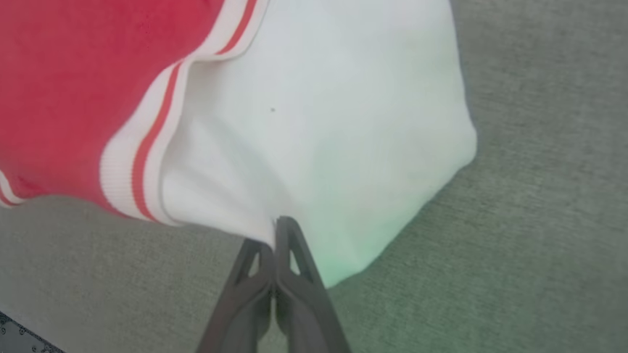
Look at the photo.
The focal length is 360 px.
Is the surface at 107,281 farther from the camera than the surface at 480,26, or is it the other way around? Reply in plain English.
Looks like the surface at 107,281.
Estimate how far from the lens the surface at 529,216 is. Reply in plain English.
The surface at 529,216 sits about 13.0 centimetres away.
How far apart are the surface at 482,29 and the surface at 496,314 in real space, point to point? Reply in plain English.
Close to 10.1 centimetres.
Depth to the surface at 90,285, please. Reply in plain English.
About 16.4 centimetres from the camera.
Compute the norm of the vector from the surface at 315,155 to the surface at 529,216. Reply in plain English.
Around 7.4 centimetres, point to point.
